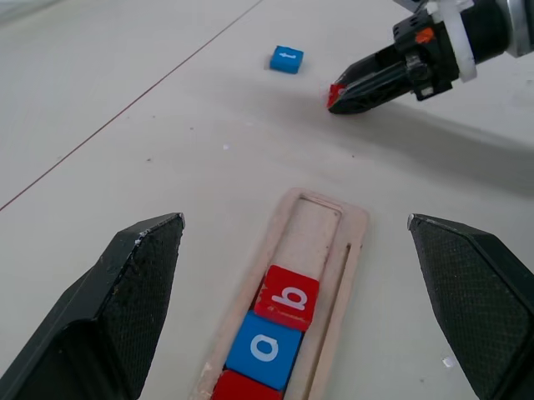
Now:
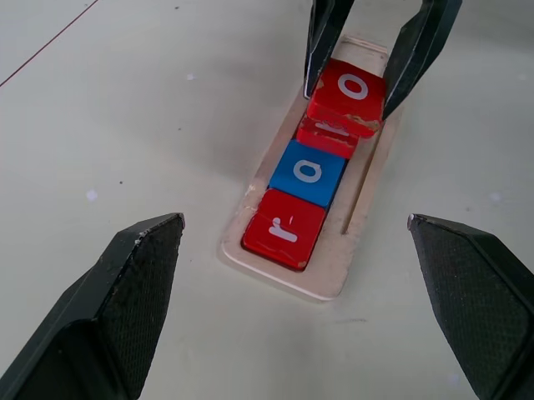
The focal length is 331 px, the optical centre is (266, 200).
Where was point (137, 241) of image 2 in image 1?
on the gripper
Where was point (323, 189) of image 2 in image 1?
[280, 368]
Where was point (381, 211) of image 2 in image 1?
[339, 386]
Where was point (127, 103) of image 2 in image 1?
[88, 261]
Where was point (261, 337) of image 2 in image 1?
out of view
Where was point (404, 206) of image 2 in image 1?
[361, 379]
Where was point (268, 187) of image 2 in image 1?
[224, 365]
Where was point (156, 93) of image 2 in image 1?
hidden
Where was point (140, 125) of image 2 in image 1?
hidden
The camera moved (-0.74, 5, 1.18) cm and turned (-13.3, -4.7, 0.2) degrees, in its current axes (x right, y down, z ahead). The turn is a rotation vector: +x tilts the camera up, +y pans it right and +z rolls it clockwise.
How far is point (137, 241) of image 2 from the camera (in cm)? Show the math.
Same point in image 1: it moves with the camera, so can't triangulate
Depth by eye ≈ 7.4 cm
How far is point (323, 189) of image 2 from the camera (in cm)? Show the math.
Same point in image 1: (280, 368)
Lens distortion: small
Without the rotation = (280, 368) rotated by (13.3, 4.7, -0.2) degrees = (306, 281)
Disparity in y = 281 - 189 = 92 px
Pixels from centre = 281 - 200 = 81 px
Depth = (focal length × move down - pixels from centre × move ahead) / disparity = (331 × 5 - 81 × 1.18) / 92 = (1655 - 95.58) / 92 = 1559.42 / 92 = 17.0 cm
